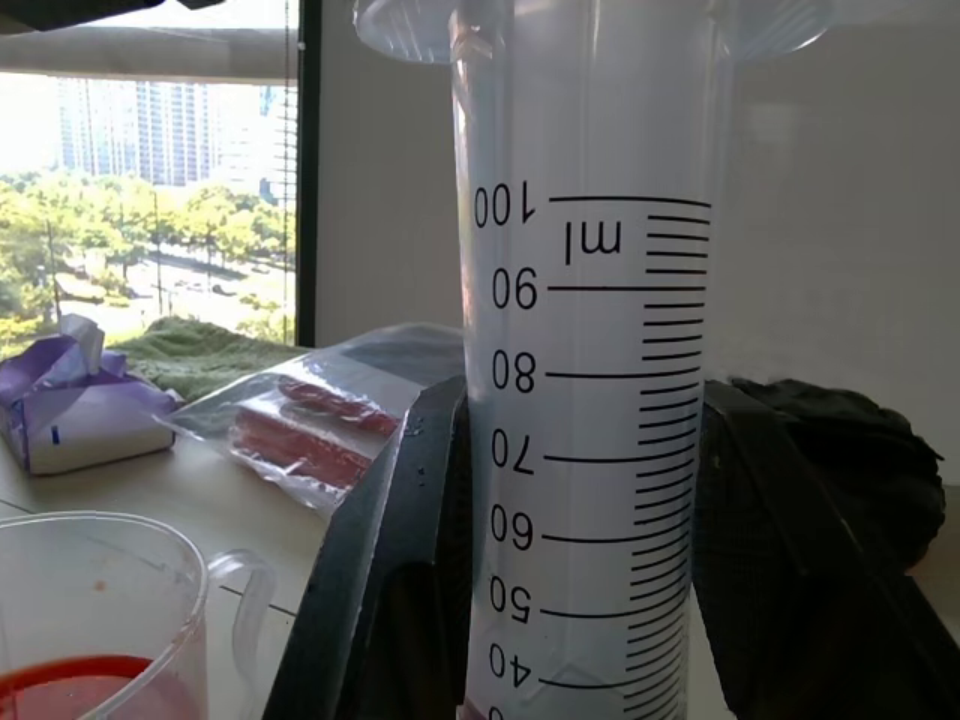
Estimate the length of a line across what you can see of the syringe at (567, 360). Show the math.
Physical span ≈ 3.0 cm
Endpoints: (465, 360), (702, 360)
Span in pixels = 702 − 465 = 237 px
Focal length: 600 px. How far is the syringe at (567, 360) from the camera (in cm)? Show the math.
Depth = focal length × physical span / span in pixels = 600 × 3.0 / 237 = 7.6 cm
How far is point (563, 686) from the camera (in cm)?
7.7
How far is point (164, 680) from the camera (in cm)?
13.9
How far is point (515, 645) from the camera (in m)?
0.080
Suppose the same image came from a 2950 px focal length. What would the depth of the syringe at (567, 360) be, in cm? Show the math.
Depth = focal length × physical span / span in pixels = 2950 × 3.0 / 237 = 37.3 cm
